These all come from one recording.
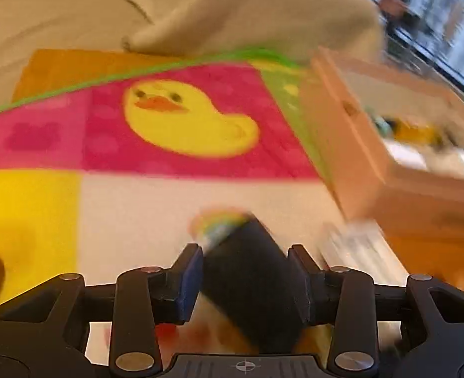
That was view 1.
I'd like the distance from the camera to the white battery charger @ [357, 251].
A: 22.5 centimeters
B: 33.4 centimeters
A
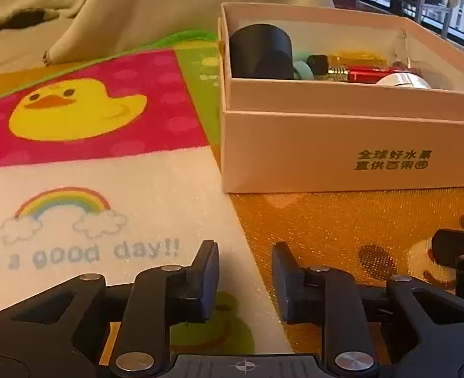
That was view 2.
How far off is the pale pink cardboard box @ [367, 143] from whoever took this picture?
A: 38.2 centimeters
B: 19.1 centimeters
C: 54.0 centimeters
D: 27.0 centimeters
B
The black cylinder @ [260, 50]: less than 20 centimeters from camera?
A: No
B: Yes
A
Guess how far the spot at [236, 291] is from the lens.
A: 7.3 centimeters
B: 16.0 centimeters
B
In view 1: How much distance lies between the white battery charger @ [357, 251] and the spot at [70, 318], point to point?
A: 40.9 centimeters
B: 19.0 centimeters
B
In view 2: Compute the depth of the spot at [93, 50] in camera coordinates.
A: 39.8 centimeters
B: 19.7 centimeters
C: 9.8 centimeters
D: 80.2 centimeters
A
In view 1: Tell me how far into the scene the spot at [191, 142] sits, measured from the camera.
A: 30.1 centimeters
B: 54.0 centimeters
A
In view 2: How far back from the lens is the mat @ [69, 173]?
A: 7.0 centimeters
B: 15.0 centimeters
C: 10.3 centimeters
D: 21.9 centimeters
D
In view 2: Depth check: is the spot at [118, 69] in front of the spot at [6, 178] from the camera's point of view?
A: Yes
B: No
B
